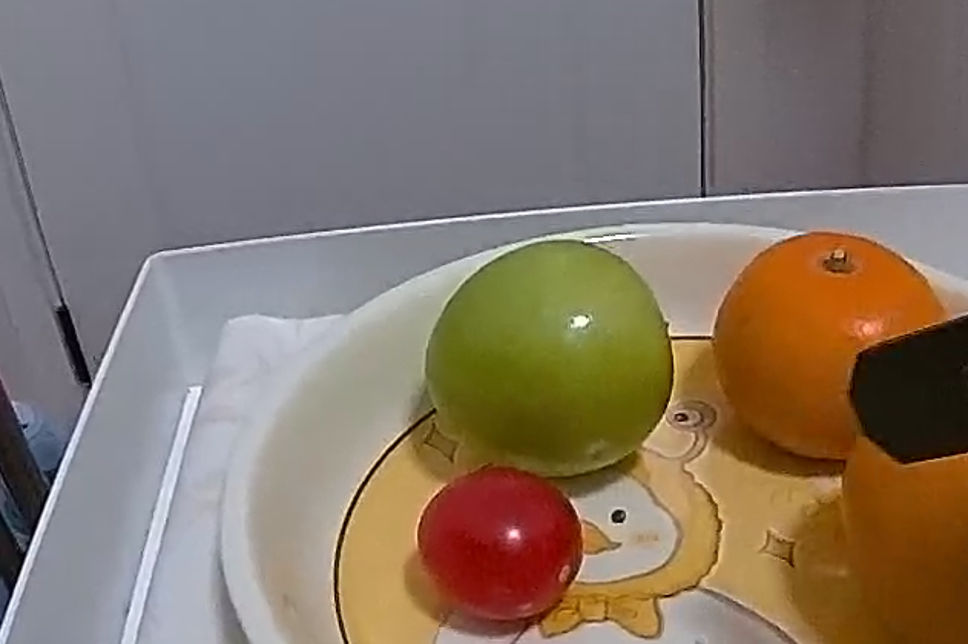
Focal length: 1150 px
(1) Reading the image line by line, starting at the top like a page of text, which of the green apple seen at (549, 361) or the small red tomato seen at (499, 545) comes earlier?
Solution: the green apple
(2) Of the two upright gridlines in a rule-of-thirds overlay, which one, right or left, is more distant from the white tray seen at (97, 560)?
Solution: right
(3) If y grows downward from the top of the photo, does the green apple seen at (549, 361) have a bigger y than the small red tomato seen at (499, 545)?
Solution: no
